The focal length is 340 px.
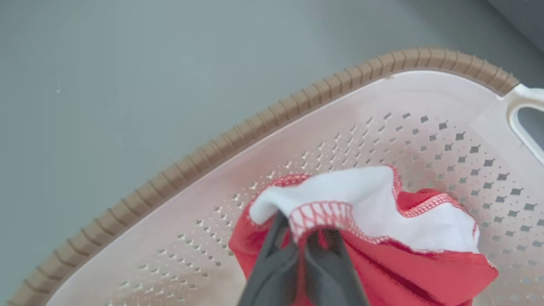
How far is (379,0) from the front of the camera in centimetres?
38.9

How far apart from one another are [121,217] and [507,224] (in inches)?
9.02

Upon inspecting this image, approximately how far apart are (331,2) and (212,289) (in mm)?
323

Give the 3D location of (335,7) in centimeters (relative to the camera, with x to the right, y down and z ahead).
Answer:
(7.2, -16.0, 38.2)

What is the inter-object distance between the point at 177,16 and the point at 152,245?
0.259m

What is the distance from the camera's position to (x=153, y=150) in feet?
1.019

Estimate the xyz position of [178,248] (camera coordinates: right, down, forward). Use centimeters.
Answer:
(-5.8, 6.0, 21.0)

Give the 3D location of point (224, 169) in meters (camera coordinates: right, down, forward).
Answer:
(-0.025, 0.009, 0.184)

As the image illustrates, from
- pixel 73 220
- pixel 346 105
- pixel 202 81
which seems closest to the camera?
pixel 346 105

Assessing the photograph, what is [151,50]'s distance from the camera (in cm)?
34.9

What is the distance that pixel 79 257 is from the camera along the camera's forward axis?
0.501ft

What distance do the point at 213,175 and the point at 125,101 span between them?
0.188 metres

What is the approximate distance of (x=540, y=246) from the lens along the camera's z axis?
185mm

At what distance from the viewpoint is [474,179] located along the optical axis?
0.211 m

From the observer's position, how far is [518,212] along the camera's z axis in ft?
0.632

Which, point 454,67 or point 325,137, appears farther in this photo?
point 325,137

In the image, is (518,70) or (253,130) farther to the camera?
(518,70)

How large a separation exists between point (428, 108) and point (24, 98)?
0.344m

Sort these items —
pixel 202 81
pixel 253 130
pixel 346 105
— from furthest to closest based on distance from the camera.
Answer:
pixel 202 81
pixel 346 105
pixel 253 130

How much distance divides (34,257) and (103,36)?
0.214 metres

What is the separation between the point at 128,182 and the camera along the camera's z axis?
0.978 feet

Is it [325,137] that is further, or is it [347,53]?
[347,53]

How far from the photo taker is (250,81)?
1.123ft
